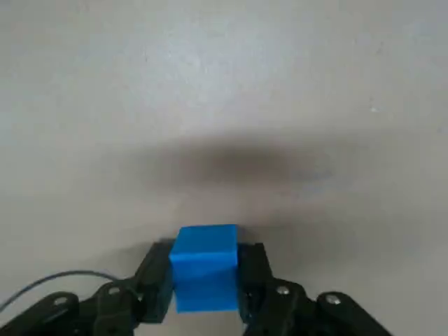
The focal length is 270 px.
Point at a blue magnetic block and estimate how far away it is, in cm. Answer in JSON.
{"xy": [205, 267], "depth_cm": 12.7}
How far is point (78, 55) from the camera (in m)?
0.150
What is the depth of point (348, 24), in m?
0.145
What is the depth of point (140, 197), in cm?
16.6
